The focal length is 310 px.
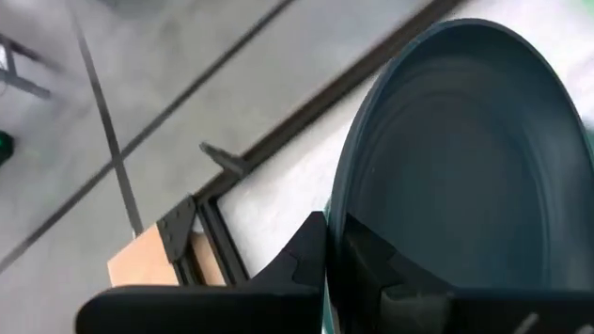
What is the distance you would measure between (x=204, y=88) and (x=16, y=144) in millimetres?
1958

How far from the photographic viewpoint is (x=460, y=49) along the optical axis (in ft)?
0.49

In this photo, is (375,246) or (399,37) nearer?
(375,246)

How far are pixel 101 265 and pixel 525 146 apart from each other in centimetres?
192.2

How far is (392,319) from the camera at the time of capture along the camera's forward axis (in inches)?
2.12

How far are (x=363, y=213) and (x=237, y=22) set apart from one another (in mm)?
1935

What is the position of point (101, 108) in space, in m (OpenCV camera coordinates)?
(-1.359, -0.406, 2.117)

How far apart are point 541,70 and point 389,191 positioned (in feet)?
0.38

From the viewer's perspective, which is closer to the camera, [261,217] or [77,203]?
[261,217]

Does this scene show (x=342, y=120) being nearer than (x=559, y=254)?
No

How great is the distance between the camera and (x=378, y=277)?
6.2cm

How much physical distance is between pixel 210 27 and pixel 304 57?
797 mm

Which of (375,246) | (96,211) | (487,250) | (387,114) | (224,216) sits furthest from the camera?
(96,211)

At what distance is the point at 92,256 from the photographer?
1649mm

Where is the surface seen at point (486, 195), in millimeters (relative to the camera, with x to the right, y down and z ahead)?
(99, 15, 157)

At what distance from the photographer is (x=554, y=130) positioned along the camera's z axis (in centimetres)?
17.4

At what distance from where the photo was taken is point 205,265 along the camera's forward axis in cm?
34.3

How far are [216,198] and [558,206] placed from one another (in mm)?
318

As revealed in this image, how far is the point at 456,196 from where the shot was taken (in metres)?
0.15

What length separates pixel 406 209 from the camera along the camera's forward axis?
138mm

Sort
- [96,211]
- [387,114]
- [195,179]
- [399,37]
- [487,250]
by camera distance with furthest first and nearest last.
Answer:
1. [96,211]
2. [195,179]
3. [399,37]
4. [487,250]
5. [387,114]

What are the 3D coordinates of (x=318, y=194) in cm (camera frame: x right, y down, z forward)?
(2.2, 2.9, 32.2)

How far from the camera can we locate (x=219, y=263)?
0.33m
